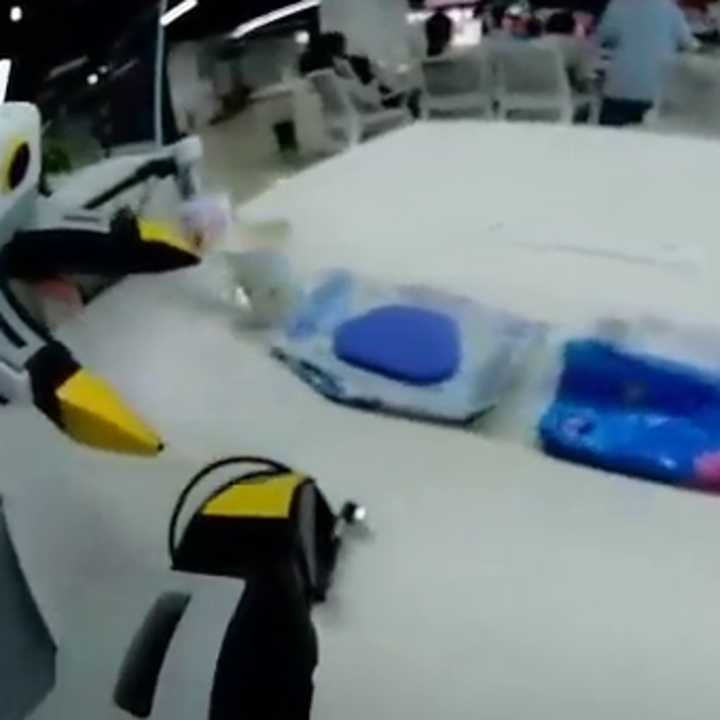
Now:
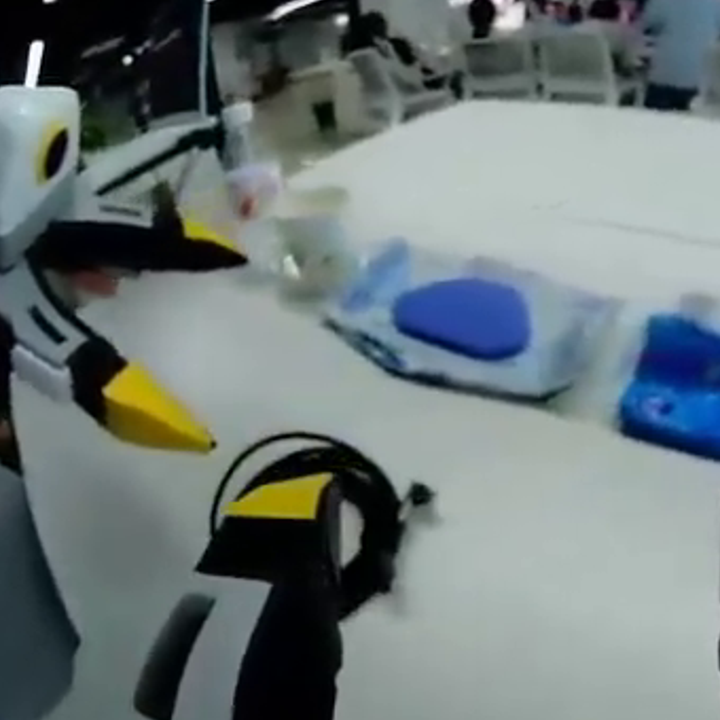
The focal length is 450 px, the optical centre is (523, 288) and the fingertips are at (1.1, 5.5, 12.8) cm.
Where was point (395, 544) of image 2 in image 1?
[332, 558]
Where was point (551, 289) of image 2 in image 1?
[482, 315]
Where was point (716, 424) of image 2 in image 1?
[634, 443]
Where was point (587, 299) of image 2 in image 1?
[516, 324]
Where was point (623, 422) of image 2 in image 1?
[544, 442]
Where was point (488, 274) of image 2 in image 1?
[423, 302]
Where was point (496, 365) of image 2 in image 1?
[427, 390]
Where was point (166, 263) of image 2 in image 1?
[123, 268]
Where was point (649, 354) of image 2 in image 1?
[567, 377]
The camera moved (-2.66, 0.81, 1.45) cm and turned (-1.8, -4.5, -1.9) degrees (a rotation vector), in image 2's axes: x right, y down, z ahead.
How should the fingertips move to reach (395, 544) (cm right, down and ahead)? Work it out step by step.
Same point in image 1: (332, 558)
Lens distortion: too large to triangulate
Depth: about 18.2 cm
Right of the camera: about -6.1 cm
Down from the camera: about 12.1 cm
From the fingertips = (right, down, depth) - fingertips = (-6.1, 12.1, 18.2) - (1.1, 5.5, 12.8) = (-7.2, 6.6, 5.4) cm
Between the fingers? no
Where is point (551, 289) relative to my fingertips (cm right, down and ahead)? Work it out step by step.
Same point in image 1: (482, 315)
Lens distortion: small
Corrected for the turn = (482, 315) rotated by (1.8, 4.5, 1.9) degrees = (517, 300)
Parallax in x = 517 - 551 = -34 px
Pixels from centre = 517 - 523 = -6 px
Depth = (focal length * move right - pixels from centre * move ahead) / parallax = (450 * (-2.66) - (-6) * 1.45) / (-34) = (-1197 - (-8.7)) / (-34) = -1188.3 / (-34) = 34.9 cm
Right of the camera = (x - centre x) * depth / focal length = (551 - 523) * 34.9 / 450 = 2.2 cm
Down from the camera = (y - centre y) * depth / focal length = (289 - 288) * 34.9 / 450 = 0.1 cm
From the fingertips = (right, down, depth) - fingertips = (2.2, 0.1, 34.9) - (1.1, 5.5, 12.8) = (1.1, -5.4, 22.1) cm
Between the fingers? no
